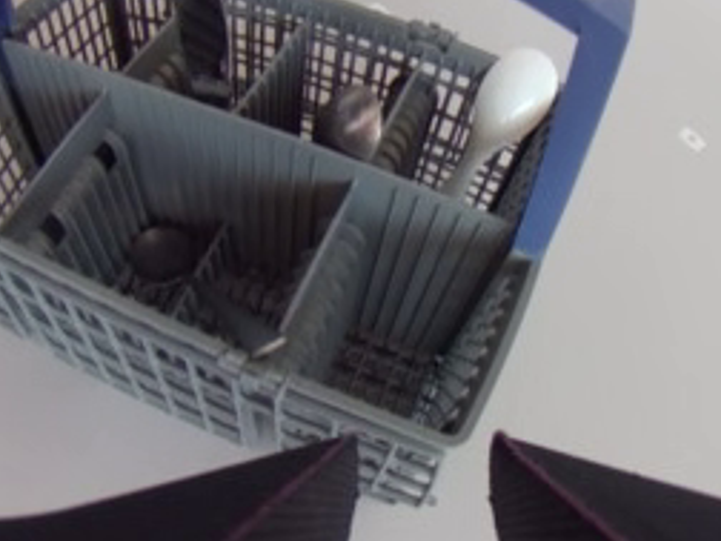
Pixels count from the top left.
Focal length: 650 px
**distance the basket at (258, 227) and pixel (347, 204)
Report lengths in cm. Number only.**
5.2

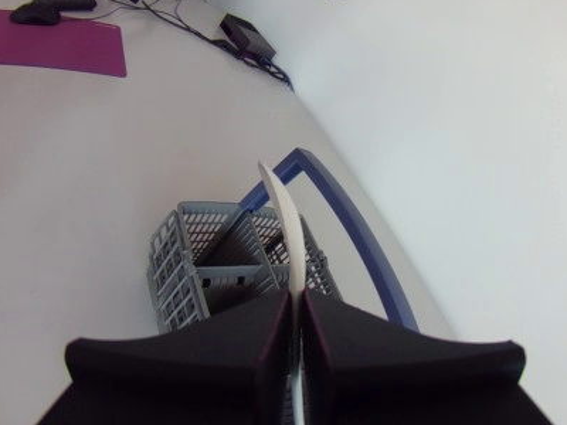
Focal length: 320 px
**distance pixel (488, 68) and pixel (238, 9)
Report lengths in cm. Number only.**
107.1

